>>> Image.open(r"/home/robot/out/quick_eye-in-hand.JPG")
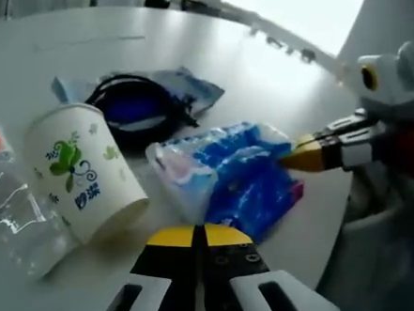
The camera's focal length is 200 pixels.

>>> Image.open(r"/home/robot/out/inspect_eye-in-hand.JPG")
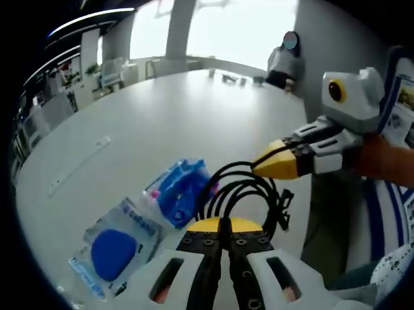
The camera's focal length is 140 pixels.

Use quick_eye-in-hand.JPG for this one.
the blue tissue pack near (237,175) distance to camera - 0.16 m
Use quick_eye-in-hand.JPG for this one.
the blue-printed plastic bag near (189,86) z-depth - 0.28 m
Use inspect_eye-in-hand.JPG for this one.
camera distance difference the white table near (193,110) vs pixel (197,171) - 0.24 m
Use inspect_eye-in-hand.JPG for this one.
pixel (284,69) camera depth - 1.29 m
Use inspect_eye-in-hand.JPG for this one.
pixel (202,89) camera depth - 0.75 m
